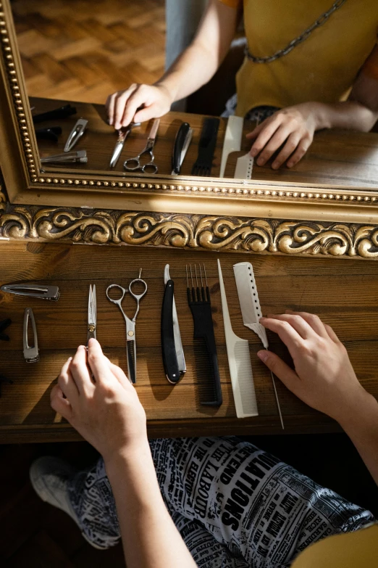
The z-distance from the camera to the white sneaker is 113.5 cm.
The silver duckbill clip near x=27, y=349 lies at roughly 86.2 cm from the camera.
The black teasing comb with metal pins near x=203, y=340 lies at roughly 90.0 cm from the camera.
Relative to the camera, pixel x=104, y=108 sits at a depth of 96.0 cm.
